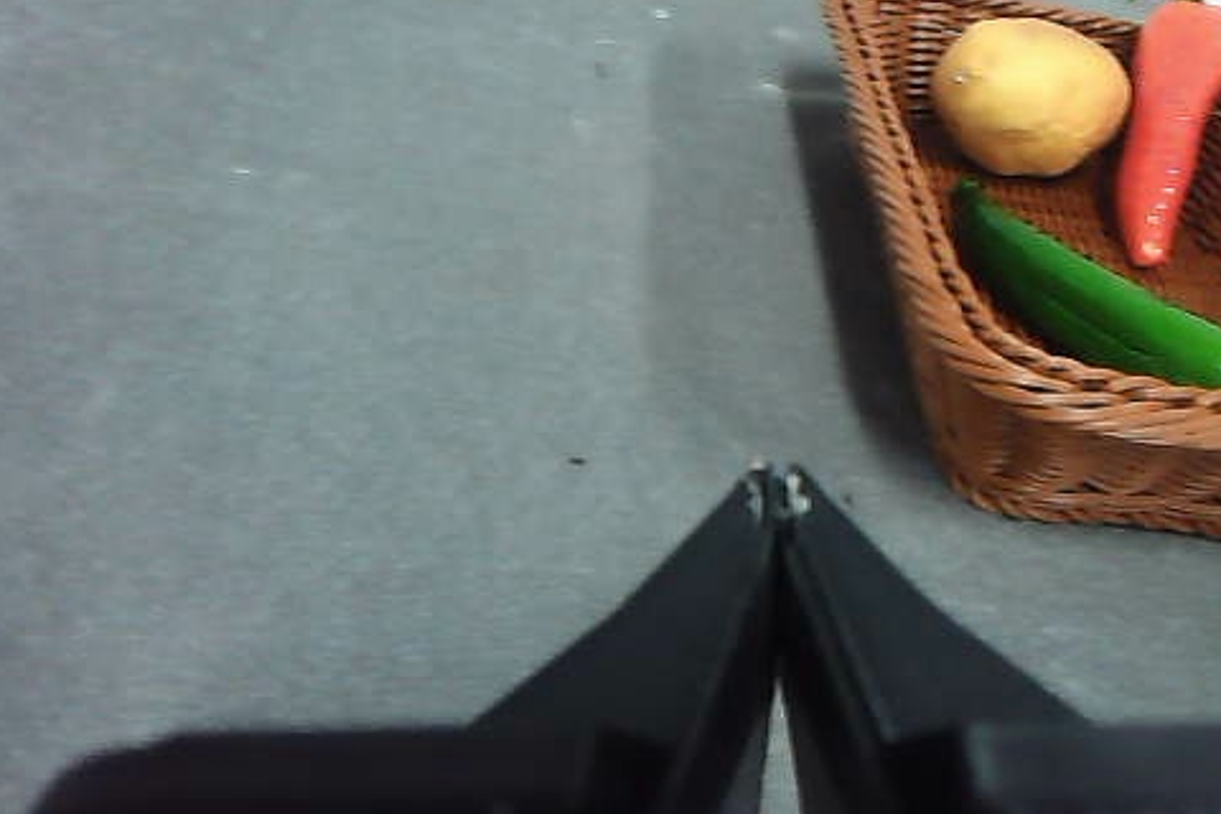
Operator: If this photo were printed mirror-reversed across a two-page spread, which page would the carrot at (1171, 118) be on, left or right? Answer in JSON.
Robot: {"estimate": "left"}
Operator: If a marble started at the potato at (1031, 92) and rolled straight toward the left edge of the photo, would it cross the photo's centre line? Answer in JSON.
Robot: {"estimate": "yes"}
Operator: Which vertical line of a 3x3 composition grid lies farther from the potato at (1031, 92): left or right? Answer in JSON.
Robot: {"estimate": "left"}
